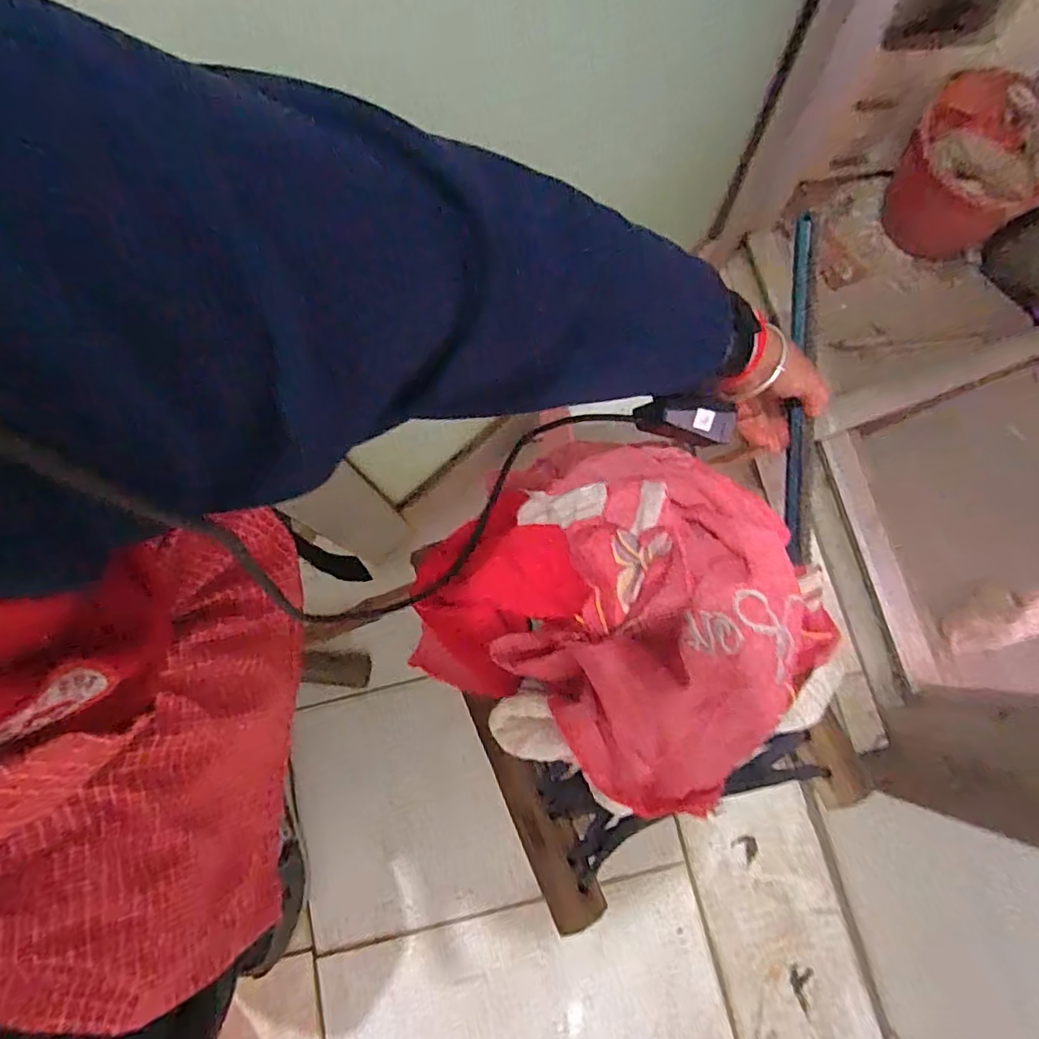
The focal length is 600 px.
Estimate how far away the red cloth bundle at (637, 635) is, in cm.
38.0
